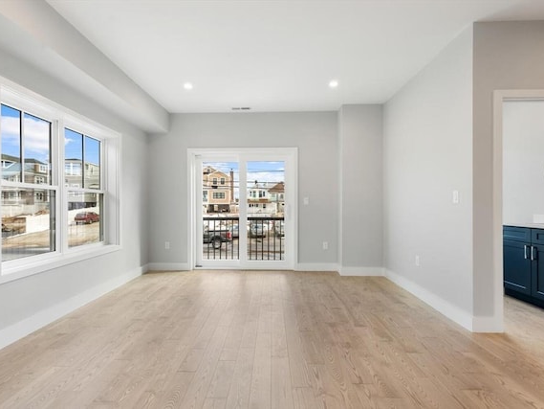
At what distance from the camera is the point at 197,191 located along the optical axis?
18.3 ft

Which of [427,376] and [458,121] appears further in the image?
[458,121]

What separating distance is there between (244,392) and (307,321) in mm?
1265

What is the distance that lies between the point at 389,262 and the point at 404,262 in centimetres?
54

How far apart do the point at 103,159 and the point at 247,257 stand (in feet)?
8.92

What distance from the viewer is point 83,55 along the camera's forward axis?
2.87 m

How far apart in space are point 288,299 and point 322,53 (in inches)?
108

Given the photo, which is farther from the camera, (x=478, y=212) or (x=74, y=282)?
(x=74, y=282)

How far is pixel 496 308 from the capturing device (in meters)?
2.81

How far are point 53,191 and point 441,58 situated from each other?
4239 mm

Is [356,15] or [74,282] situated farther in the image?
[74,282]

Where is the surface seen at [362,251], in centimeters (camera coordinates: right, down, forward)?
(143, 74, 503)

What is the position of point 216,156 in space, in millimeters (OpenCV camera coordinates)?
(-979, -841, 5535)

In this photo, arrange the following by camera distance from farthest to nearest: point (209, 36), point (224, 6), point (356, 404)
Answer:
point (209, 36) → point (224, 6) → point (356, 404)

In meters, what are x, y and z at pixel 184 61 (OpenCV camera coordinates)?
(-0.95, -1.55, 3.42)

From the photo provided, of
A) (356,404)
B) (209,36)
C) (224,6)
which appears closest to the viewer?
(356,404)

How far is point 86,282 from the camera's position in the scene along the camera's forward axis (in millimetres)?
3574

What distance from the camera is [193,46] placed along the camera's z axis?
3084 mm

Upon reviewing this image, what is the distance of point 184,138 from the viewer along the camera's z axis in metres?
5.37

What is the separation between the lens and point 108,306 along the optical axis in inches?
136

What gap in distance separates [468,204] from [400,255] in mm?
1695

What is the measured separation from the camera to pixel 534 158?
4153 millimetres

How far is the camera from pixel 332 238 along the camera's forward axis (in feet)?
17.4
